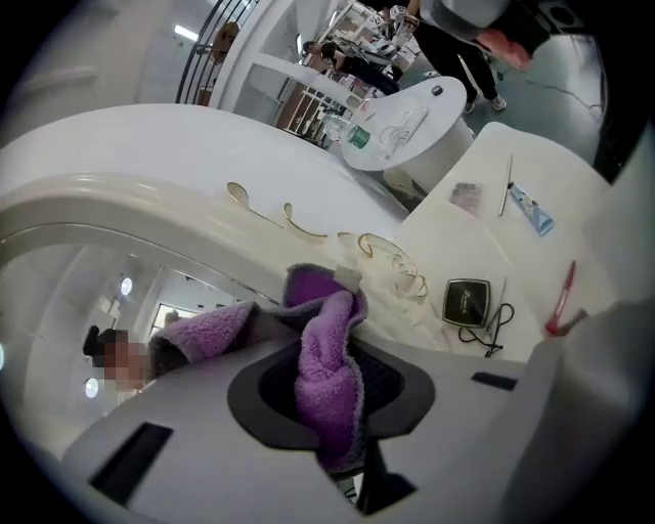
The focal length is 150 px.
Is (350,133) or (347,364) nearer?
(347,364)

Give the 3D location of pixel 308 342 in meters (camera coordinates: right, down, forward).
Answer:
(-0.010, 0.045, 0.078)

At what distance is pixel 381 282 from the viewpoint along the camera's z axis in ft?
0.566

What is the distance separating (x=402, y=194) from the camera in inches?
45.97

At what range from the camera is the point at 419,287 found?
0.196 m

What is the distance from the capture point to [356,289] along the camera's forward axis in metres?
0.105

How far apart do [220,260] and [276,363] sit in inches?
3.15

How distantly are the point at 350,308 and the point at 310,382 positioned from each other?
4.9cm

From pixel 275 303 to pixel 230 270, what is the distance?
0.043 m

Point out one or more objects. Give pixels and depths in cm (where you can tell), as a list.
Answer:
- tube [527, 210]
- red pen [562, 302]
- cloth [328, 353]: 7.3 cm
- black compact [468, 302]: 16.5 cm

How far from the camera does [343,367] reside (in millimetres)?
71

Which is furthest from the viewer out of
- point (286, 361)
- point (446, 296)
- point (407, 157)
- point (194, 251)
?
point (407, 157)

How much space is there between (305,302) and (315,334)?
0.030 meters

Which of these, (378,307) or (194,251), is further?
(378,307)

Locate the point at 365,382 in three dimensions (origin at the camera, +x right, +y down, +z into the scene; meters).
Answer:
(0.021, 0.066, 0.069)

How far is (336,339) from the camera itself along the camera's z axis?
79 mm

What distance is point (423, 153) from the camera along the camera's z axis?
423 millimetres

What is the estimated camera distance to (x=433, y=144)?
0.384 m
